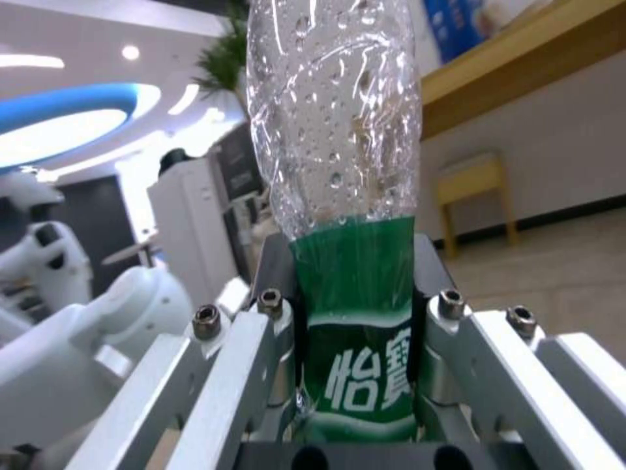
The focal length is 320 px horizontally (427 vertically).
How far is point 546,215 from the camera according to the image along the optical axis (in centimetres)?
176.4

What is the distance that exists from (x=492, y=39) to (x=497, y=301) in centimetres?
88.1

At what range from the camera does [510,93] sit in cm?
173.5

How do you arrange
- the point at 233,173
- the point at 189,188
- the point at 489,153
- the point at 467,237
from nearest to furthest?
the point at 489,153
the point at 467,237
the point at 189,188
the point at 233,173

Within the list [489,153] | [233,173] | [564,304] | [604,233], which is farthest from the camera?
[233,173]

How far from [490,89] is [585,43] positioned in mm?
398

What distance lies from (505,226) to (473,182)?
344 millimetres

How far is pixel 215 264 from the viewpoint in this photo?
2541mm

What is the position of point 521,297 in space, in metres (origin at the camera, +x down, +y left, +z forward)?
(0.184, -0.803, 1.226)

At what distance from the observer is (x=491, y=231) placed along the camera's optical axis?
1939 mm

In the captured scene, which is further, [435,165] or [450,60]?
[435,165]

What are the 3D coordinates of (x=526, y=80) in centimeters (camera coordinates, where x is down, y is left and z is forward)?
(-60.4, -110.7, 164.7)

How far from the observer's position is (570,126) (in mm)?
1665

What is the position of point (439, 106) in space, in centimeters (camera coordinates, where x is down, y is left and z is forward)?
(-51.9, -67.0, 170.0)

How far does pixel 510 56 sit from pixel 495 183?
48.9cm

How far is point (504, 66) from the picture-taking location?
1454 mm

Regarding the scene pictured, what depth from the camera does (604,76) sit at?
61.50 inches

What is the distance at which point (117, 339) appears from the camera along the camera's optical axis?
342mm

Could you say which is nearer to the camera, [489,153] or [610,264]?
[610,264]

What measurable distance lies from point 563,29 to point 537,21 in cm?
9.7

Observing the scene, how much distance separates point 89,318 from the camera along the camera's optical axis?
1.124 ft

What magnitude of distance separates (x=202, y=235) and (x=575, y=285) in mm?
2263
